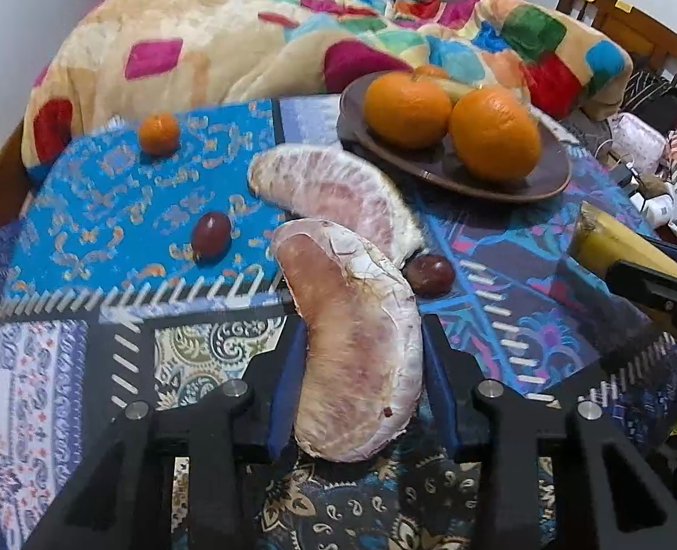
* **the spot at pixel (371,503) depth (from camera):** 10.6 cm
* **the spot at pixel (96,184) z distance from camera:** 19.3 cm
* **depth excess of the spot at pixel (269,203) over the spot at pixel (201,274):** 3.3 cm
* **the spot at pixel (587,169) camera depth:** 25.5 cm
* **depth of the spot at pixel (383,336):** 11.1 cm
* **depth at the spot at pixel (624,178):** 52.1 cm
